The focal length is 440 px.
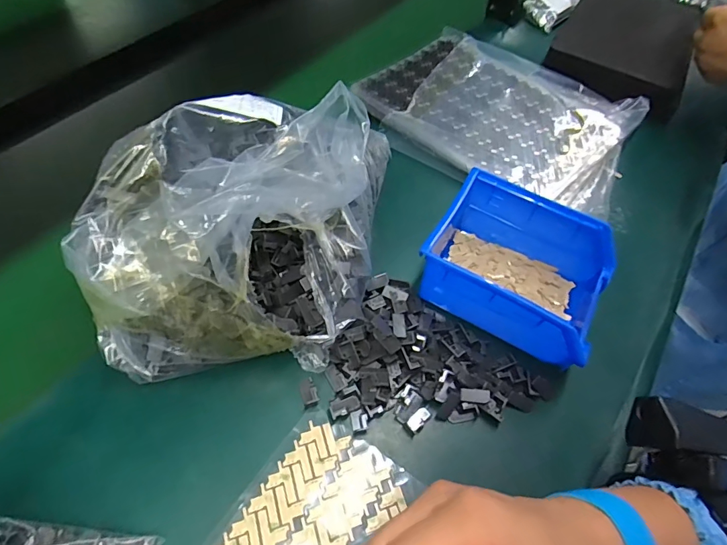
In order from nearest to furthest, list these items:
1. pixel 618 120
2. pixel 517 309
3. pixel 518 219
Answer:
1. pixel 517 309
2. pixel 518 219
3. pixel 618 120

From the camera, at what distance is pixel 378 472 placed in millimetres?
297

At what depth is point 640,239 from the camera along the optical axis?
0.45 m

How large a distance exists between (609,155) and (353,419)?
41.0 cm

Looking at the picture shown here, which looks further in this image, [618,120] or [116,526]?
[618,120]

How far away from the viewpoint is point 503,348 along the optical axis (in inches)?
13.85

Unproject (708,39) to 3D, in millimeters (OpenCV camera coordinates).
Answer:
(366, -248, 466)

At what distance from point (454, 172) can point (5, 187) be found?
46.1cm

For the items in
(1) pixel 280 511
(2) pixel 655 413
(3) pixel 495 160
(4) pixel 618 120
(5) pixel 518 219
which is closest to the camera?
(2) pixel 655 413

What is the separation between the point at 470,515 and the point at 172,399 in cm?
22.2

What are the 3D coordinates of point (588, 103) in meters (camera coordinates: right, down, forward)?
(0.267, -0.200, 0.521)

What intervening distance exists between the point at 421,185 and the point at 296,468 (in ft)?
0.95

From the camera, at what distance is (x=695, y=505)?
0.766 feet

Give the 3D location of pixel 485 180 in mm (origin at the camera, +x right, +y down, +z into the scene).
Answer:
(101, -76, 362)

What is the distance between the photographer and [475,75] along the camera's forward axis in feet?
1.77

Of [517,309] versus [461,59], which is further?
[461,59]

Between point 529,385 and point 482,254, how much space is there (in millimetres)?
123

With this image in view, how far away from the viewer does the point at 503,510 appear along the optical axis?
17.8 cm

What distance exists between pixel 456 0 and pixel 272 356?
0.65 m

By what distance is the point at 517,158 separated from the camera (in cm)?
46.1

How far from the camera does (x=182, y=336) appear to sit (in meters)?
0.29

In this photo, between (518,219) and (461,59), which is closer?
(518,219)

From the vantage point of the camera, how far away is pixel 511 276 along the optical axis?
0.38 m
